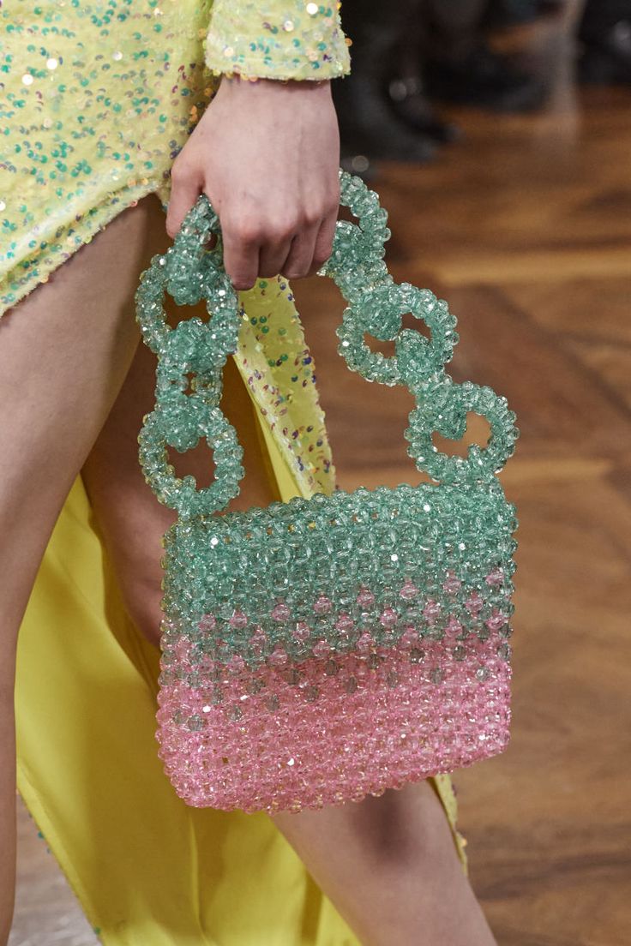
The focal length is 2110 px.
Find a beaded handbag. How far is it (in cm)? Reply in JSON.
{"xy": [326, 574], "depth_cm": 116.6}
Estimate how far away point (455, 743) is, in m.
1.229
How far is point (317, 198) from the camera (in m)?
1.101
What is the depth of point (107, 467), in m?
1.307
